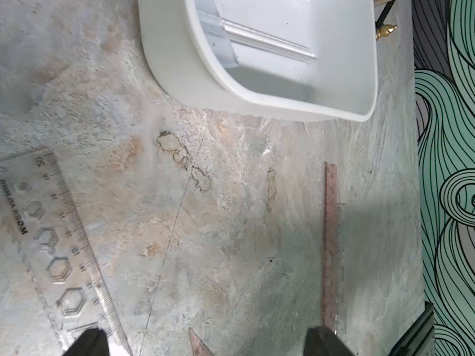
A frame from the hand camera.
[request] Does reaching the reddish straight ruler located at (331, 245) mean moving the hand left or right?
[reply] Easy: right.
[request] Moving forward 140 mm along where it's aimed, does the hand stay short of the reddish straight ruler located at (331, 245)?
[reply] yes
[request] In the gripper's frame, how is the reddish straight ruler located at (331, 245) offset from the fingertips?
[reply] Move 149 mm to the right, 140 mm down and 216 mm forward.
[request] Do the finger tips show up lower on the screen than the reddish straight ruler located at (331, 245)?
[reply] Yes.
